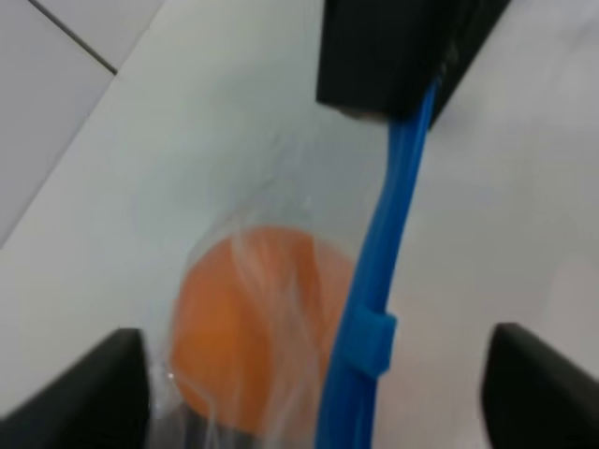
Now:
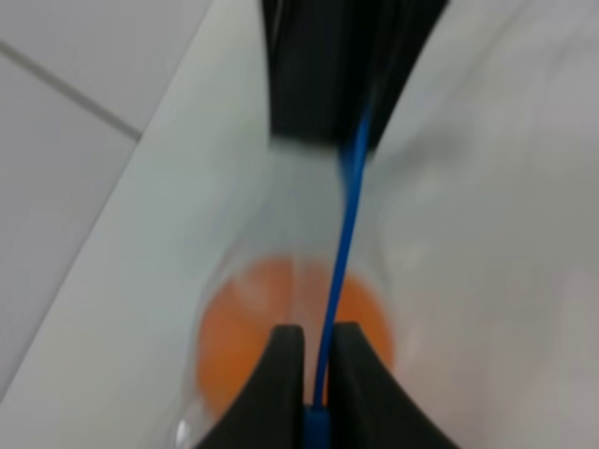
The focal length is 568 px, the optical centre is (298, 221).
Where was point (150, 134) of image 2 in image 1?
[127, 71]
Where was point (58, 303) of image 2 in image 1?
[17, 240]
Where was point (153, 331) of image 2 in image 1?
[121, 279]
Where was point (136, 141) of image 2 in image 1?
[113, 75]
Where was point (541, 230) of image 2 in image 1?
[539, 215]
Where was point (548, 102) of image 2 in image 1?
[560, 84]
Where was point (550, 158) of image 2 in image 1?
[556, 142]
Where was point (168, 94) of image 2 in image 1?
[150, 30]
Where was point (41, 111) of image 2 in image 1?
[13, 33]
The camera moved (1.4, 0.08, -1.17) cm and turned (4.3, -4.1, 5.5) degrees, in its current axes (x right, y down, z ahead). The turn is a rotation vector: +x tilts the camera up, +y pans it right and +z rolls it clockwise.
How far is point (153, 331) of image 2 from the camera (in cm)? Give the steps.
In image 1: (121, 279)
Lens distortion: small
Corrected for the turn = (121, 279) rotated by (-4.3, 4.1, -5.5) degrees = (171, 336)
Disparity in x = 171 - 153 = 18 px
Pixels from centre = 171 - 298 = -127 px
Depth = (focal length * move right - pixels from centre * move ahead) / disparity = (568 * 1.4 - (-127) * (-1.17)) / 18 = (795.2 - 148.59) / 18 = 646.61 / 18 = 35.9 cm
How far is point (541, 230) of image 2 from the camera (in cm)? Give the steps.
In image 1: (539, 215)
Lens distortion: small
Corrected for the turn = (539, 215) rotated by (-4.3, 4.1, -5.5) degrees = (589, 232)
Disparity in x = 589 - 541 = 48 px
Pixels from centre = 589 - 298 = 291 px
Depth = (focal length * move right - pixels from centre * move ahead) / disparity = (568 * 1.4 - 291 * (-1.17)) / 48 = (795.2 - (-340.47)) / 48 = 1135.67 / 48 = 23.7 cm
